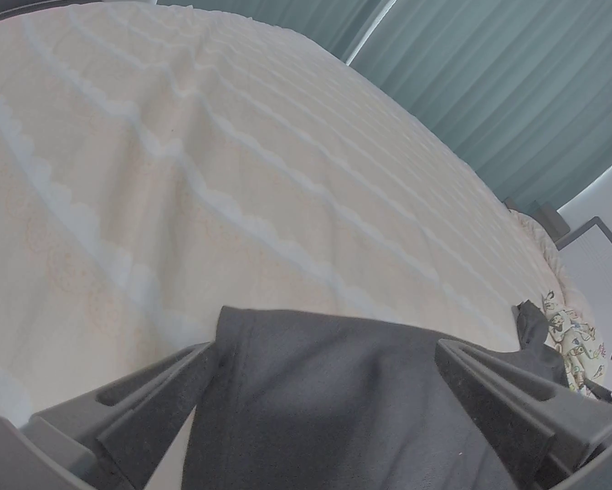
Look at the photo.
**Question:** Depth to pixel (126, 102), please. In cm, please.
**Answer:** Approximately 14 cm.

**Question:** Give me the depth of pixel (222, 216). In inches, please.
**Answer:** Approximately 6 in.

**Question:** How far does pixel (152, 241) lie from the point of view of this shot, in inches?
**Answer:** It's about 4 in away.

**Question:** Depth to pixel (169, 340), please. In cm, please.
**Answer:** The camera is 9 cm from pixel (169, 340).

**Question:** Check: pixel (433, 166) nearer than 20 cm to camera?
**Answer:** no

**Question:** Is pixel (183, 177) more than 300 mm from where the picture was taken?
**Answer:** no

